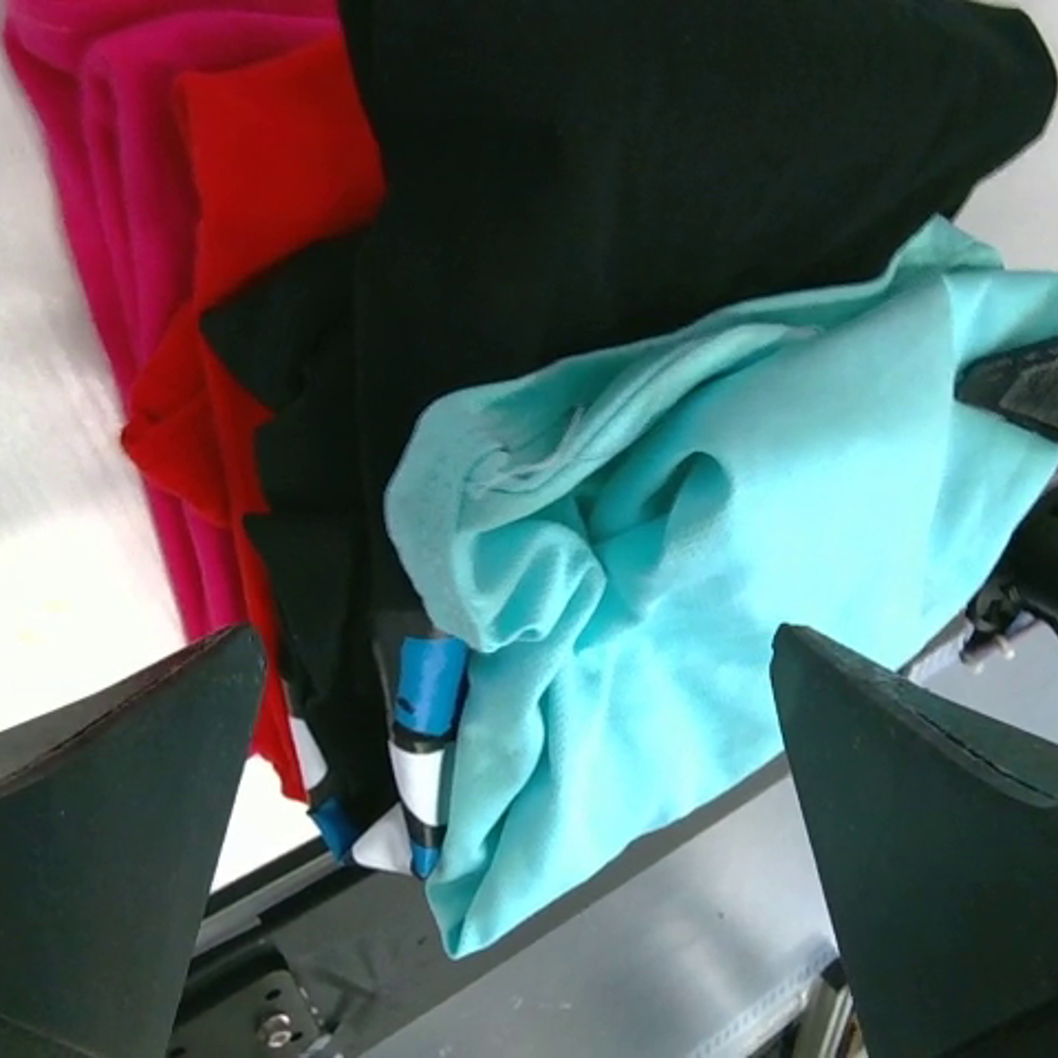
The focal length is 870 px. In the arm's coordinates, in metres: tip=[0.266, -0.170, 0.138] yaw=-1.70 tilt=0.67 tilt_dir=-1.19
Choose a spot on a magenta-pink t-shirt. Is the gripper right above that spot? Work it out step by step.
Magenta-pink t-shirt: at (89, 133)
Spot straight below the gripper: (464, 594)
Offset right in the image ≈ -0.031 m
Offset up in the image ≈ 0.073 m
Image right, in the arm's axes = (cos(yaw), sin(yaw)) = (cos(-1.70), sin(-1.70)) = (-0.129, -0.992)
Image up, in the arm's axes = (-sin(yaw), cos(yaw)) = (0.992, -0.129)
Move = offset right × image right + offset up × image up = -0.031 × (-0.129, -0.992) + 0.073 × (0.992, -0.129) = (0.076, 0.021) m
Target = tip + move = (0.266, -0.170) + (0.076, 0.021) = (0.342, -0.149) m
Length of the move = √(0.076² + 0.021²) = 0.079 m
Lined up (within 0.02 m)? 0.079 ≥ 0.02, so no
